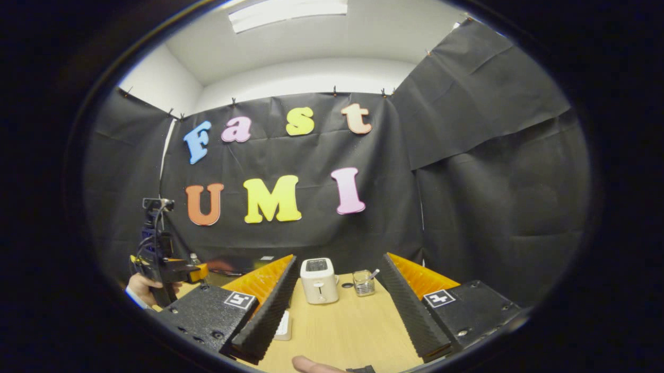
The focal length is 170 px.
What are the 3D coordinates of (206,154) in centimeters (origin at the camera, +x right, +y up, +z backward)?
(-87.7, 26.0, -92.5)

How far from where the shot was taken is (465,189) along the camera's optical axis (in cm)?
59.0

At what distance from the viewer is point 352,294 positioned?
55.8cm

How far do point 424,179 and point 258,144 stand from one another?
108.3cm

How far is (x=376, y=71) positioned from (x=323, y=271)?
73.73 inches

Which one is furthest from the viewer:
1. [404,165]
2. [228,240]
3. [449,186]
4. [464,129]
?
[404,165]

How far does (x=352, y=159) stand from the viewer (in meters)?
1.046

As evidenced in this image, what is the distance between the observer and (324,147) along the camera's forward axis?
41.76 inches

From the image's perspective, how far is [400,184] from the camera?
1.005 m

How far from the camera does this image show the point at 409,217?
956 millimetres

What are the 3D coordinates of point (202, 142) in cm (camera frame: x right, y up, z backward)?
(-95.2, 37.2, -93.9)

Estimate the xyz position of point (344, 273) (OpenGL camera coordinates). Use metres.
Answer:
(0.074, -0.582, -0.884)

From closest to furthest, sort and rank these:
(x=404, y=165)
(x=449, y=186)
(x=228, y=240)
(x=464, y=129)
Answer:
1. (x=464, y=129)
2. (x=449, y=186)
3. (x=228, y=240)
4. (x=404, y=165)

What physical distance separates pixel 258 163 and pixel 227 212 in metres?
0.406

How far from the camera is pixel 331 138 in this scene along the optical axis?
1071 mm

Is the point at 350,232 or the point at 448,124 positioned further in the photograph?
the point at 350,232

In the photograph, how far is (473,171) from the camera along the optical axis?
21.11 inches

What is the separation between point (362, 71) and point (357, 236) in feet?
5.408

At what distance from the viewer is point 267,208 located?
94.8 centimetres

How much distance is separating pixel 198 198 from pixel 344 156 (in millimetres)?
1029

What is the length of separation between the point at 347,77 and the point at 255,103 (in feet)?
2.789

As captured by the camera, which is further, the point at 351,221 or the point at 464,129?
the point at 351,221

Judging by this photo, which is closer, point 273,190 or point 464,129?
point 464,129
